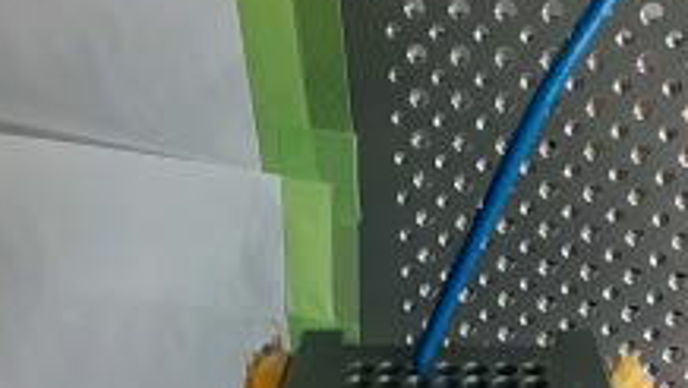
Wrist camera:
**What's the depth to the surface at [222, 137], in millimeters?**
Maybe 478 millimeters.

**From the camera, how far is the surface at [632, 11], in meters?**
The depth is 0.380 meters.

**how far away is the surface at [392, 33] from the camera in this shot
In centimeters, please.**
42.4 centimeters.

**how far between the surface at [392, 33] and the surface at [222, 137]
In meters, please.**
Roughly 0.106 meters in a straight line.

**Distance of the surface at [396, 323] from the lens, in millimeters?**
Around 485 millimeters.

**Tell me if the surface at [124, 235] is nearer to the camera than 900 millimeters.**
yes

